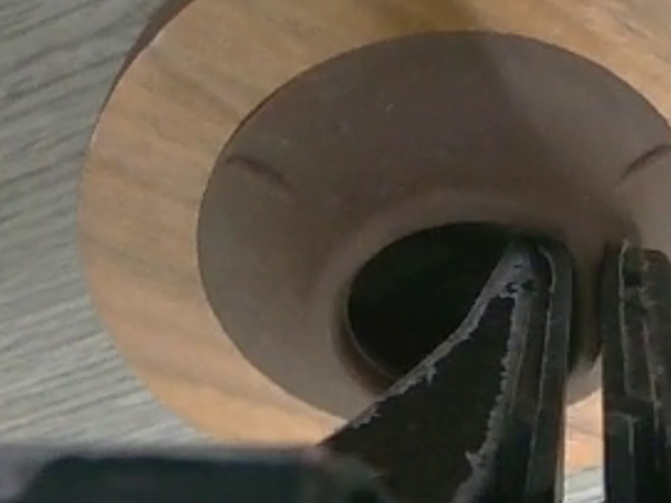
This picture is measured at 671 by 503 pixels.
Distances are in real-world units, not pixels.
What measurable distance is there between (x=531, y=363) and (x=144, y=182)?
6.5cm

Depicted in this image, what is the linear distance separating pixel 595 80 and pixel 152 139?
0.183 feet

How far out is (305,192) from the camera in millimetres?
138

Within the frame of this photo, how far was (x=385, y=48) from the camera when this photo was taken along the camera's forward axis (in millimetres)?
131

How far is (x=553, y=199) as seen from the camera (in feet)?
0.44

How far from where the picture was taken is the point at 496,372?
96mm

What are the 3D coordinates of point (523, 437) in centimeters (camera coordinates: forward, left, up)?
(8.4, -1.5, -1.4)

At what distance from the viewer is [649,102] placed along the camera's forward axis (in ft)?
0.44

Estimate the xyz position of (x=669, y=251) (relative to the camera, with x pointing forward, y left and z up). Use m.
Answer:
(0.144, -0.046, 0.000)

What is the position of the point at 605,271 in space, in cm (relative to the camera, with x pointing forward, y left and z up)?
(13.3, -3.4, -0.3)

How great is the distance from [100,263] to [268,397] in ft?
0.10

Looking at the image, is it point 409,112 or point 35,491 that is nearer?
point 35,491

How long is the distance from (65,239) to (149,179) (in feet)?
0.13

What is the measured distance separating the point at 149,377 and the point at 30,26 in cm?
5.2

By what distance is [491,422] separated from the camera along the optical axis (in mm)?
85

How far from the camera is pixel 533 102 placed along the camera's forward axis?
130 mm

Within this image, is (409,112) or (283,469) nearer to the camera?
(283,469)

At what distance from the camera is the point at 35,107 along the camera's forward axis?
166 mm

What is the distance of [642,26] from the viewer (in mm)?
129
